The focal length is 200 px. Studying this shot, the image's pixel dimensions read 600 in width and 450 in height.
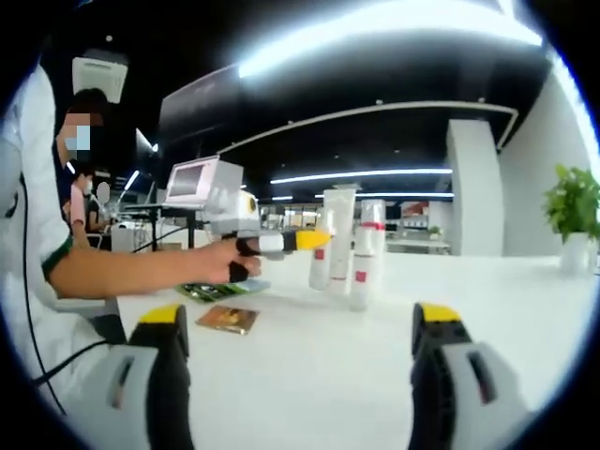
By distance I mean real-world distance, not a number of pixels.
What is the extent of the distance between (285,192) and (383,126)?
318.1 centimetres

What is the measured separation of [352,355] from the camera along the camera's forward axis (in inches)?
5.79

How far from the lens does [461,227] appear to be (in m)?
1.896

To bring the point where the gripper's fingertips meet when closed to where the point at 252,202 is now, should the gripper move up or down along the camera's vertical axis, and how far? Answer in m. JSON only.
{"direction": "up", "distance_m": 0.087}

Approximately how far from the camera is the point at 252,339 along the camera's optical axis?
0.557 ft

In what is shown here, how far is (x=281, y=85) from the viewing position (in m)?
2.233

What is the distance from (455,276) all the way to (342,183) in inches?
190.05

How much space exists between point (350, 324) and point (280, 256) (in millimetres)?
135

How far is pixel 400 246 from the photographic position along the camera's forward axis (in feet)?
7.672

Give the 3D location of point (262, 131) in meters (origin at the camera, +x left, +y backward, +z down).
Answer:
(0.691, -3.459, -1.745)

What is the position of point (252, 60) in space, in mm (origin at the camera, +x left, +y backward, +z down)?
(526, -1628, -1841)

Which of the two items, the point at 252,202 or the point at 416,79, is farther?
the point at 416,79

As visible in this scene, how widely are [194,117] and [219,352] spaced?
0.986 m

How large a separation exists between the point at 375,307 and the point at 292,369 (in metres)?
0.186

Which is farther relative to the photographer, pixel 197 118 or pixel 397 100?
pixel 397 100

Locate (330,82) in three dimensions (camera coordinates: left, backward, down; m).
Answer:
(-0.412, -2.085, -1.844)

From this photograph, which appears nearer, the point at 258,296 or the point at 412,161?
the point at 258,296

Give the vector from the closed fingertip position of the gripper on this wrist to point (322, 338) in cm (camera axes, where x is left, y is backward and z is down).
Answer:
(-1.4, -5.4, 6.7)

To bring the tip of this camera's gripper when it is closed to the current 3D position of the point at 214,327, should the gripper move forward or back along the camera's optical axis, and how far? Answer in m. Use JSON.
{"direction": "forward", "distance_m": 0.052}

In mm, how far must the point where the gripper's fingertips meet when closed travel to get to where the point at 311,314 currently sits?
134

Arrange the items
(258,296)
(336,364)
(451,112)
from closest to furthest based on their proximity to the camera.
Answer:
(336,364)
(258,296)
(451,112)

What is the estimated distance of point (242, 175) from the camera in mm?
5238

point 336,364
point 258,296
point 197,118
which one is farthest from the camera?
point 197,118

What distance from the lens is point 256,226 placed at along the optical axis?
32.4 centimetres

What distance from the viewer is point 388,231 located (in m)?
4.776

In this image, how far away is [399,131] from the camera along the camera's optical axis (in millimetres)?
2862

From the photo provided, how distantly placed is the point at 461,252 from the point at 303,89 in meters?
3.040
